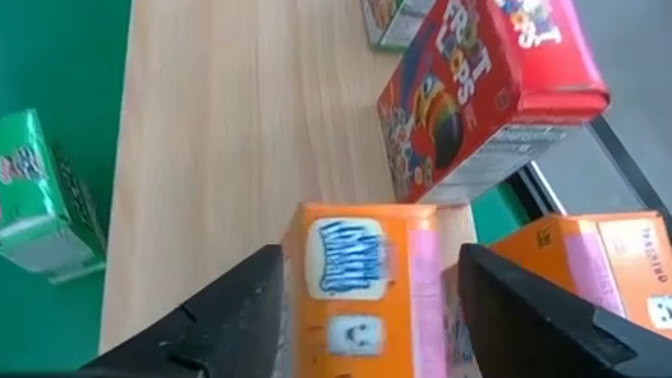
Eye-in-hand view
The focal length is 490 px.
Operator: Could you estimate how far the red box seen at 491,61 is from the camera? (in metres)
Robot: 0.185 m
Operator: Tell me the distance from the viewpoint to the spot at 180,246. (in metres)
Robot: 0.243 m
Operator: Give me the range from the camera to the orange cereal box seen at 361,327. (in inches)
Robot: 4.9 in
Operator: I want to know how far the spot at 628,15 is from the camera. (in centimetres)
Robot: 188.8 cm
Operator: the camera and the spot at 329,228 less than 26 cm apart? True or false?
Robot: True
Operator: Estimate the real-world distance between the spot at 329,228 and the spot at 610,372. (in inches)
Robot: 3.3 in
